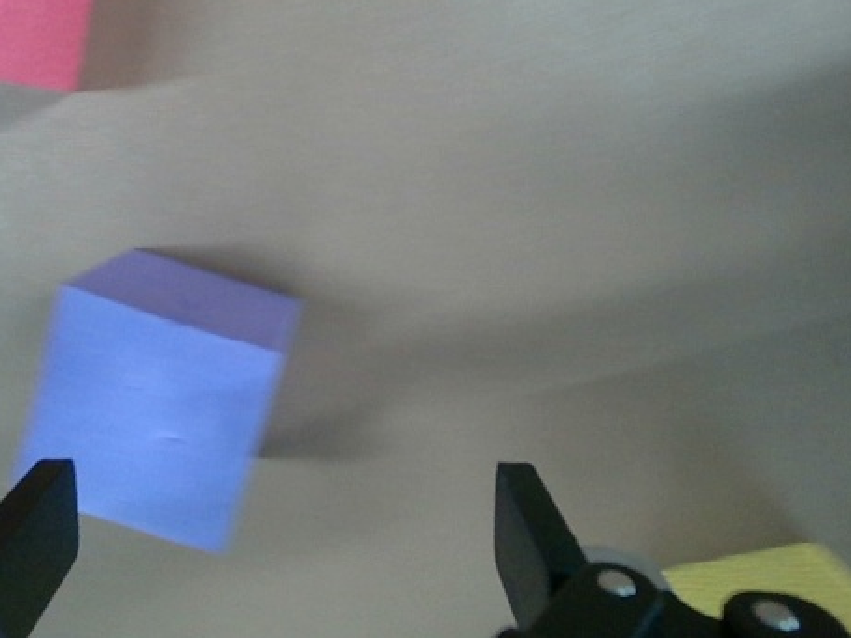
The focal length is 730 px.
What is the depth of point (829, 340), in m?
0.238
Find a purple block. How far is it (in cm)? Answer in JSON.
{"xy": [165, 357], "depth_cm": 18.7}
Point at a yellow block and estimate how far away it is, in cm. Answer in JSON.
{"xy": [803, 571], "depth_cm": 23.3}
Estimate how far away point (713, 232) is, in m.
0.235
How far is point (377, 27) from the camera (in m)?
0.232
